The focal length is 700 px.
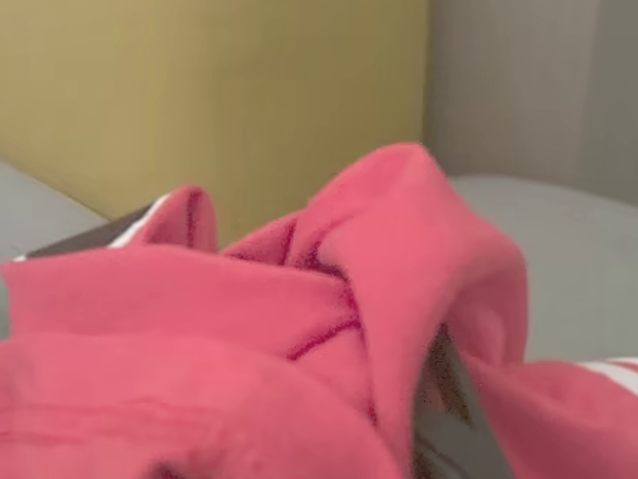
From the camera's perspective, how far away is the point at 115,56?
0.637 metres

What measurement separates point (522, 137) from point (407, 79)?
139mm

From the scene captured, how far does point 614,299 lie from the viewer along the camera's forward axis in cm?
44.6

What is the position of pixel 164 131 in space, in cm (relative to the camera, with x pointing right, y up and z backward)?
(-13.4, 9.4, -62.9)

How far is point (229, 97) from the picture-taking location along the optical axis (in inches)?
23.44

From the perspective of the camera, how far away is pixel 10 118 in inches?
32.59

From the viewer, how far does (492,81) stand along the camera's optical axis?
2.439 ft

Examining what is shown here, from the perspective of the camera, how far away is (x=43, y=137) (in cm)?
78.3

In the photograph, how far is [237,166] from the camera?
2.048 ft

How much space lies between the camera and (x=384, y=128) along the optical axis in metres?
0.724

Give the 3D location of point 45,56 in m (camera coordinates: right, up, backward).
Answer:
(-0.272, 0.182, -0.726)

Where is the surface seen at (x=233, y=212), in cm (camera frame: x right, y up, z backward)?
(-7.5, 2.4, -64.0)

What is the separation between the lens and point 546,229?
548 mm
